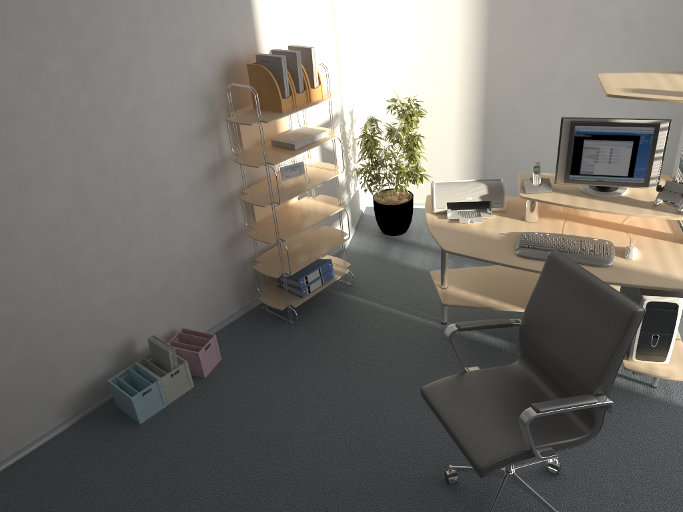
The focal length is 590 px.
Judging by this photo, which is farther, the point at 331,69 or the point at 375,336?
the point at 331,69

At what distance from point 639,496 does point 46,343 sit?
2952 millimetres

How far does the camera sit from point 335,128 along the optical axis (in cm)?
439

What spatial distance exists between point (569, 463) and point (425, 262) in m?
1.98

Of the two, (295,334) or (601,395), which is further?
(295,334)

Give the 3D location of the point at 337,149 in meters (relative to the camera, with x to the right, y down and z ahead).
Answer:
(-0.03, -0.80, 4.45)

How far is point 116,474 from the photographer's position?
2966 millimetres

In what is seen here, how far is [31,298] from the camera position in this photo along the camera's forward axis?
9.67 ft

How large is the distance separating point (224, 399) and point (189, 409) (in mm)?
197

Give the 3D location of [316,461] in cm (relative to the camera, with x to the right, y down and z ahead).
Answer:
(-12, 102, 293)

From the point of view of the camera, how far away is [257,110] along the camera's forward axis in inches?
128

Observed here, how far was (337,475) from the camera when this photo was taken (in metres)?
2.85

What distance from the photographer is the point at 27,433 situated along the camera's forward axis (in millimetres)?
3131

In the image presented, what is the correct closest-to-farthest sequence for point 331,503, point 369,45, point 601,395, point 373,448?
1. point 601,395
2. point 331,503
3. point 373,448
4. point 369,45

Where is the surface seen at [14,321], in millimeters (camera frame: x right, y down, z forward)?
(-1613, 324, 2916)

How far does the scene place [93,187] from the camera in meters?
3.04

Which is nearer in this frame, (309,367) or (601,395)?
(601,395)

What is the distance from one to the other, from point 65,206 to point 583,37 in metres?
3.69

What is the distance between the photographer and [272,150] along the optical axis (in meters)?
3.60

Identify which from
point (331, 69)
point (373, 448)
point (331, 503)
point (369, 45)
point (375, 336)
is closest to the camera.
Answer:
point (331, 503)

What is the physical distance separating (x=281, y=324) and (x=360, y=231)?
1.38m

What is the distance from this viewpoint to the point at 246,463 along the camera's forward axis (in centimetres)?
296

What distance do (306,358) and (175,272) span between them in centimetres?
95
